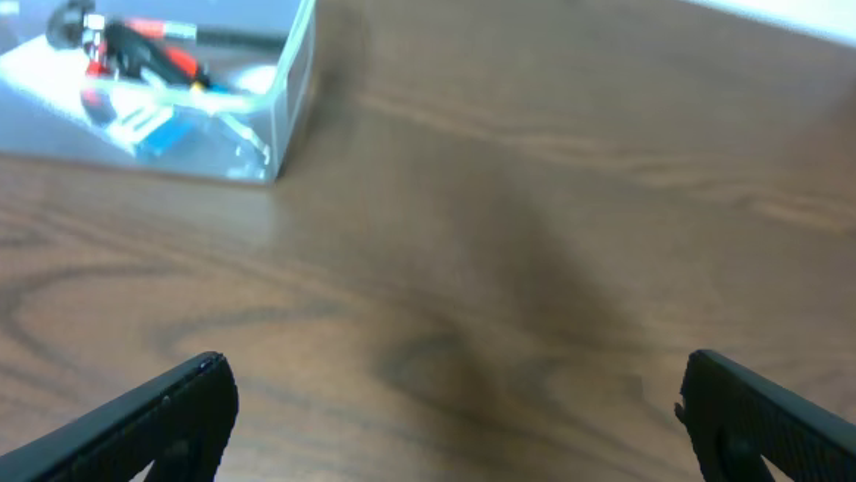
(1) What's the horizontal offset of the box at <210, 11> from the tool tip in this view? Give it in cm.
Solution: Should be 21.1 cm left.
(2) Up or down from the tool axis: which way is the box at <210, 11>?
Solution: Move up.
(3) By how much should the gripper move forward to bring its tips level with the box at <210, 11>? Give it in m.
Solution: I'd say 0.376 m.
